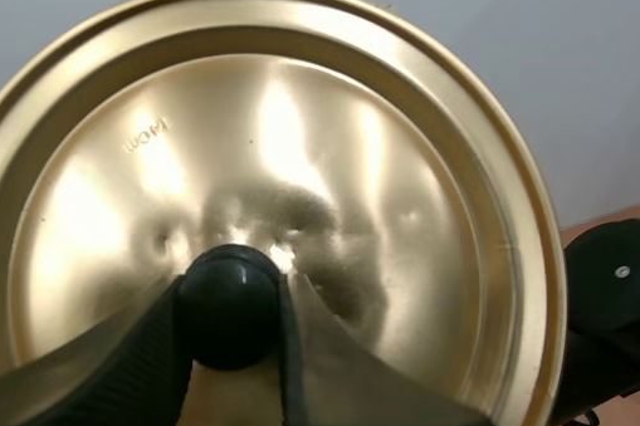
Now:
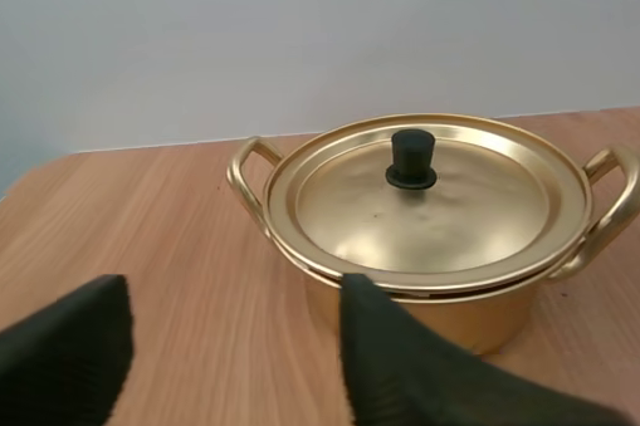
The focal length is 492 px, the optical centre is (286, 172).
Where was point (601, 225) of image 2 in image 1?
out of view
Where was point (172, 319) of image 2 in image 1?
out of view
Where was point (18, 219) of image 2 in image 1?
out of view
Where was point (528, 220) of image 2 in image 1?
out of view
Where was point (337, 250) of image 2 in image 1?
out of view
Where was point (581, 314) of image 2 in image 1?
out of view
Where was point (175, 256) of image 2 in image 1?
out of view
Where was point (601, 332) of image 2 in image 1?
out of view
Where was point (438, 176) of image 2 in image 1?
out of view
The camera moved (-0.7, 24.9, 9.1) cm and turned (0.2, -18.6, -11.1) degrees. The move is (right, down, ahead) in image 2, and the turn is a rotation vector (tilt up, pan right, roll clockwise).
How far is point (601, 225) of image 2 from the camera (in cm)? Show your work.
Match in image 1: out of view, so can't triangulate
Depth ~ 21.5 cm
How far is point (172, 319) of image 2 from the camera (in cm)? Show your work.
Match in image 1: out of view, so can't triangulate
Depth ~ 30.7 cm
